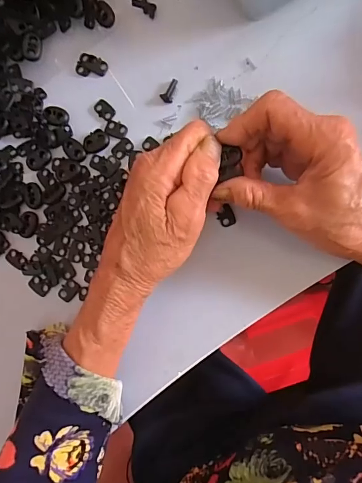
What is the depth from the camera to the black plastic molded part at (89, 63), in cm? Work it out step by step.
Edge pixels: (75, 66), (108, 66)
Physical size parallel to the image plane ≈ 2.7 cm
Size in the image = 108 − 75 = 33 px
Focal length ≈ 380 px
Depth = focal length × physical size / size in the image = 380 × 2.7 / 33 = 31.1 cm
